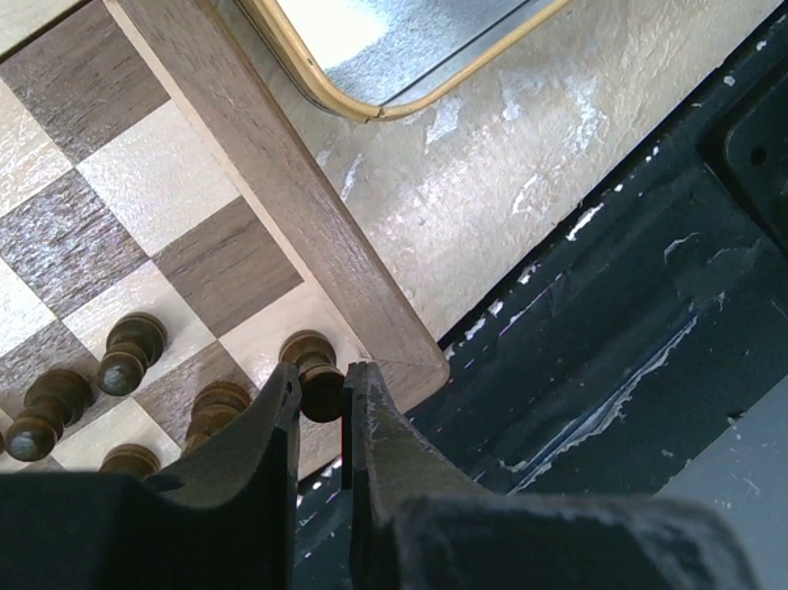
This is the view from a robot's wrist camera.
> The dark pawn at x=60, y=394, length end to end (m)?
0.03
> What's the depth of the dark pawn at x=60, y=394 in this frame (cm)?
15
